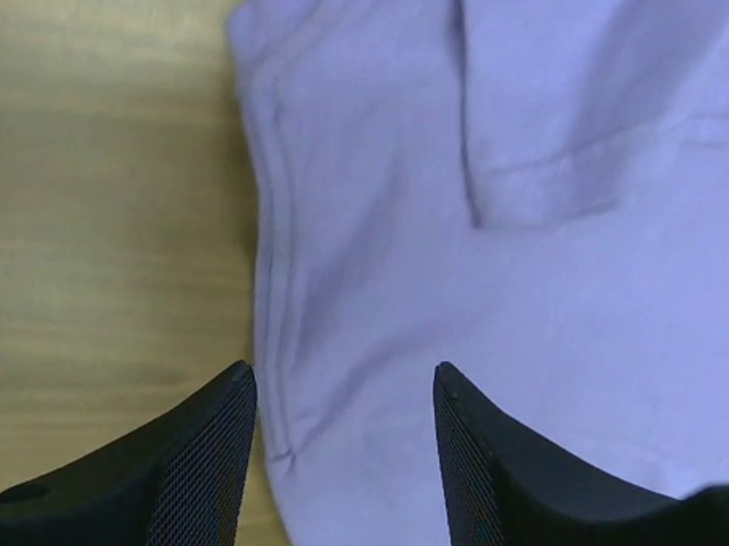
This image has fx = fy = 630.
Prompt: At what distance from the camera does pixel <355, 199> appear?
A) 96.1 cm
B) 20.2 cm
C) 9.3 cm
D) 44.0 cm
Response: B

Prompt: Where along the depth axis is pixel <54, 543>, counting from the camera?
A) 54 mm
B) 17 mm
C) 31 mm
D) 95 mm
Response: A

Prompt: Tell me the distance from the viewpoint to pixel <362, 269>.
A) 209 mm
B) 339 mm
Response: A

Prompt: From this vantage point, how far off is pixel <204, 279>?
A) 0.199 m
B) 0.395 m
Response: A

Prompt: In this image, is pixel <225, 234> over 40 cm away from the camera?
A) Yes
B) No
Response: B

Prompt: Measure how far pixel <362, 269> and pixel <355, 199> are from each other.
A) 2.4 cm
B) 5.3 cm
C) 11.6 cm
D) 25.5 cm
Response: A

